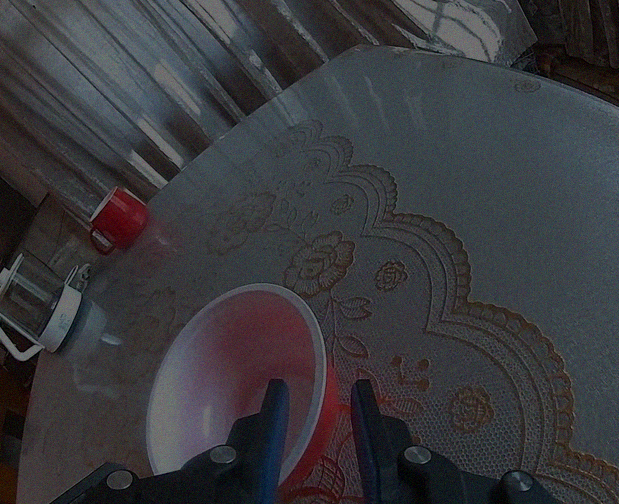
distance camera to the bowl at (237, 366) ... 18 centimetres.
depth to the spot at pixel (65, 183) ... 144 centimetres.
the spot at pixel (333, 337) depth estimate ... 19 centimetres.
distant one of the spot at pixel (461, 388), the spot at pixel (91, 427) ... The spot at pixel (91, 427).
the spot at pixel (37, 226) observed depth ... 155 centimetres.
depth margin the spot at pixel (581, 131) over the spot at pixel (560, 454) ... 9 centimetres.
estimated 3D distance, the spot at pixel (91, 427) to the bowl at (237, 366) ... 26 centimetres.
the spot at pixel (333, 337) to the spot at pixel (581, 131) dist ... 23 centimetres.
